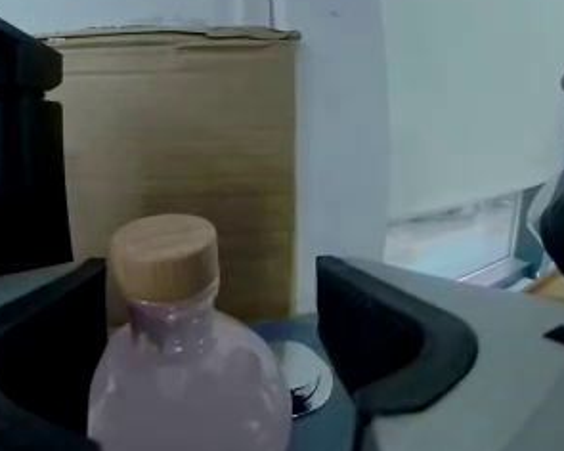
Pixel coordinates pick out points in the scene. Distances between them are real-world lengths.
how far the spot at (x=341, y=111) from the spot at (x=450, y=6) -> Close to 52.2 centimetres.
In the actual world, the spot at (x=178, y=140) is how far from the spot at (x=373, y=60)? -> The distance is about 17.0 centimetres.
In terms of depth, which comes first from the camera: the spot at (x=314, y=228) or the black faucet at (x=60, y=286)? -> No black faucet in view, so I can't say.
